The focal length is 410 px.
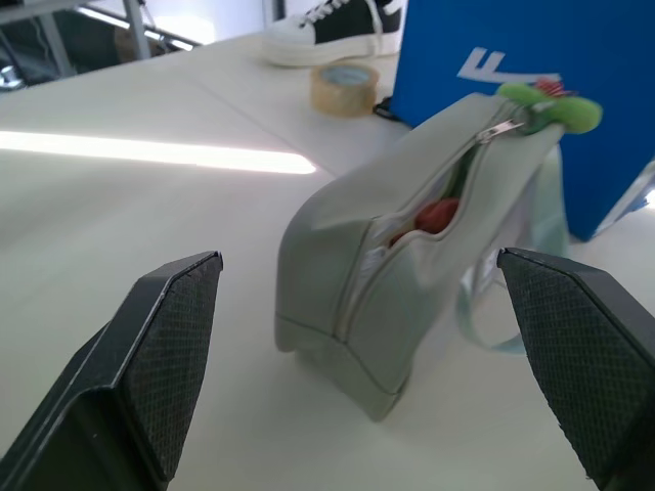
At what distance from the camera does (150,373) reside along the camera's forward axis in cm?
6.2

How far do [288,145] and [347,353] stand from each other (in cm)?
32.9

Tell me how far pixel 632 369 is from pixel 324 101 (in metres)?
0.52

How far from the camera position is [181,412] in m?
0.07

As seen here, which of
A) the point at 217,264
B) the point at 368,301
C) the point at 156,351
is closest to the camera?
the point at 156,351

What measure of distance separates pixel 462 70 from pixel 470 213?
0.28 metres

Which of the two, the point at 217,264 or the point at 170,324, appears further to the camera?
the point at 217,264

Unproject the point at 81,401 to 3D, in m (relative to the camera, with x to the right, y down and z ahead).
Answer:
(-0.033, 0.021, 0.054)

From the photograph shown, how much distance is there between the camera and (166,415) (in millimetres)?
66

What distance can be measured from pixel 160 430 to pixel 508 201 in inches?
8.57

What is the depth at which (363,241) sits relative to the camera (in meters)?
0.20

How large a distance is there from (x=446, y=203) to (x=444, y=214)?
11 mm

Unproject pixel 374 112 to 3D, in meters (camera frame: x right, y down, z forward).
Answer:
(0.071, -0.182, 0.553)

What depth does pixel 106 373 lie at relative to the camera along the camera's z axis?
5.6cm

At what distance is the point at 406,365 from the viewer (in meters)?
0.21

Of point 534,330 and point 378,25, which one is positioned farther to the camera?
point 378,25

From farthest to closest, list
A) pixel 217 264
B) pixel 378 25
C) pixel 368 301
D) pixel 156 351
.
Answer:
pixel 378 25 > pixel 368 301 > pixel 217 264 > pixel 156 351

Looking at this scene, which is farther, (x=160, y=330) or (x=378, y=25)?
(x=378, y=25)

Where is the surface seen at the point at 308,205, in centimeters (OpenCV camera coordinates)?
(-0.7, -2.1, 21.7)

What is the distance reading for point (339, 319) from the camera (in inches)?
8.53

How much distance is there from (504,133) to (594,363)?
0.742 ft

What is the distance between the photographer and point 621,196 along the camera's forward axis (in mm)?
342

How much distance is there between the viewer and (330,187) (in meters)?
0.22
